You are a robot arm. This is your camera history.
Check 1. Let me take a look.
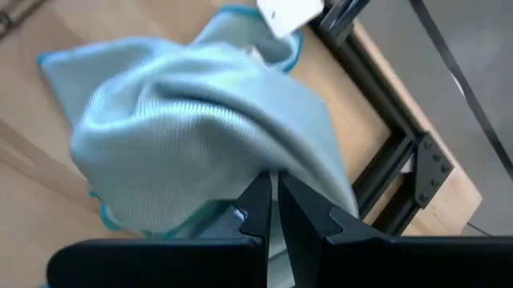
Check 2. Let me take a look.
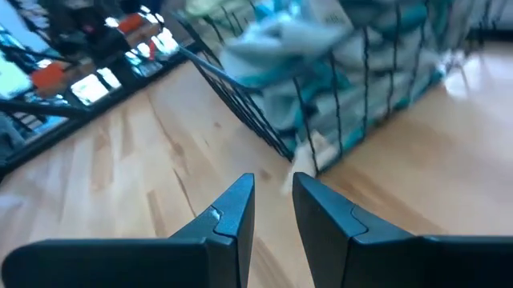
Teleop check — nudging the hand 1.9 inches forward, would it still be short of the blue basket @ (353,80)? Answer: Yes.
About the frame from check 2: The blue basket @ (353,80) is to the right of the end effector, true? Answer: Yes.
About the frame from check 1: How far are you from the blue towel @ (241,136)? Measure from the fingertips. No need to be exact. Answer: Around 1 inch.
